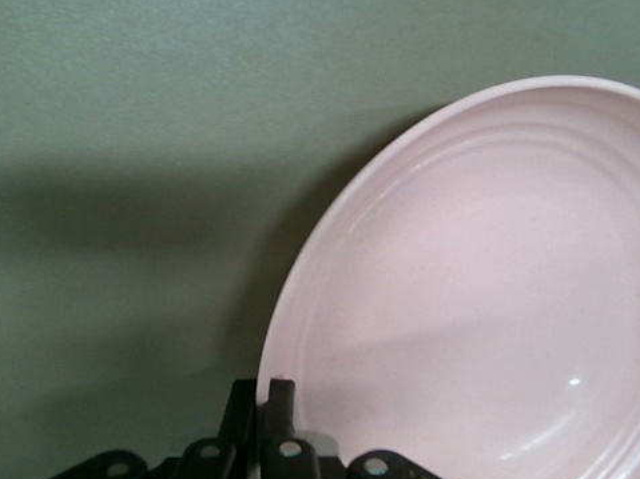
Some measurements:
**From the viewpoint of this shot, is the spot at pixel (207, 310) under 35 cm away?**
yes

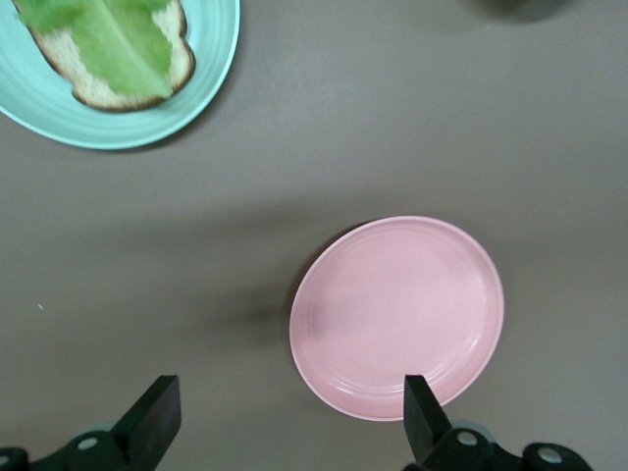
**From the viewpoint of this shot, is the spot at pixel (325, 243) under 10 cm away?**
no

